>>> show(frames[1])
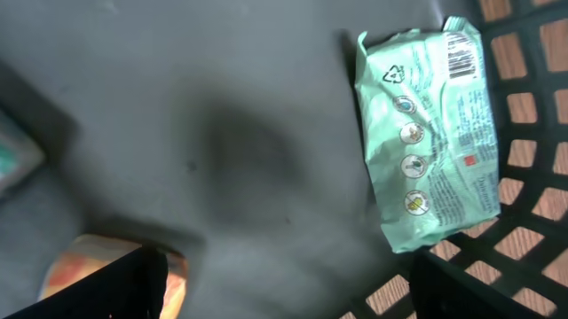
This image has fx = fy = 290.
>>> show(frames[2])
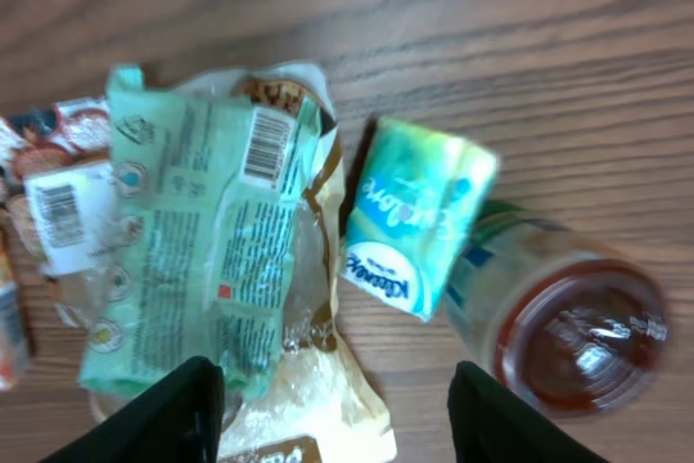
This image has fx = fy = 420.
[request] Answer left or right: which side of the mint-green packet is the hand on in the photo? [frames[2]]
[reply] right
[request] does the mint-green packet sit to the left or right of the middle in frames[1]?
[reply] right
